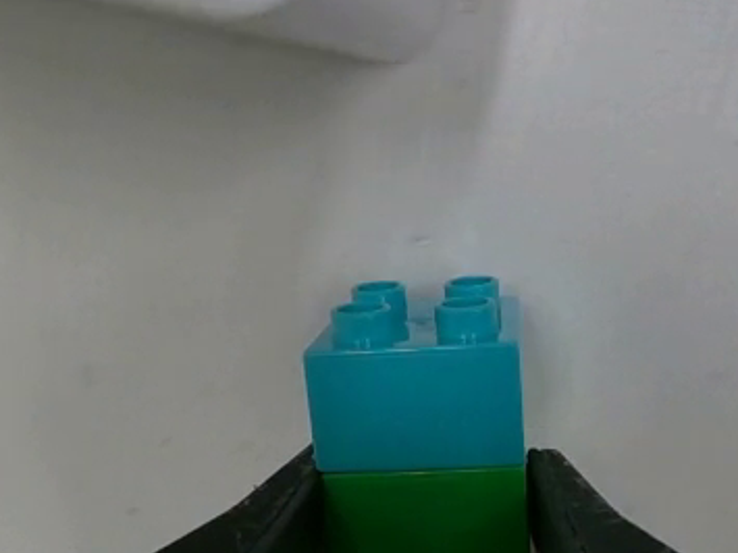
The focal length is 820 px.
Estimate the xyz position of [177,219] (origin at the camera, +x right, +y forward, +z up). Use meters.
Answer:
(-0.039, 0.175, 0.011)

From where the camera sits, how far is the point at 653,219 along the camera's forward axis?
0.488 feet

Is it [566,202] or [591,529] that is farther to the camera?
[566,202]

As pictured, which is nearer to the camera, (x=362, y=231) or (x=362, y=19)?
(x=362, y=19)

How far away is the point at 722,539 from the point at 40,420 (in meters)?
0.15

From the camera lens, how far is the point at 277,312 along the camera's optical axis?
17.2cm

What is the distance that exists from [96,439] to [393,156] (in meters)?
0.09

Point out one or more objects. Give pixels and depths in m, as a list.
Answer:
- teal brick (414, 398): 0.118 m
- dark green brick (423, 522): 0.121 m

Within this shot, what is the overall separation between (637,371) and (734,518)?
0.04 meters

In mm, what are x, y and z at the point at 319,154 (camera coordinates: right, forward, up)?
(-9, 164, 23)

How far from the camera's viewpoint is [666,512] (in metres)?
0.16

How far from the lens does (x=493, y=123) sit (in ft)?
0.51

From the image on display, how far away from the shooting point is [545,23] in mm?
149

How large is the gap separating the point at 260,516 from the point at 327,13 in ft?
0.21

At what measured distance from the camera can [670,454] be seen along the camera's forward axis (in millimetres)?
154

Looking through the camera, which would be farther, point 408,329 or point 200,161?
point 200,161

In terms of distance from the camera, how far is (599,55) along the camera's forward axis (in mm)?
147

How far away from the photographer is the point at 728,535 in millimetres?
154
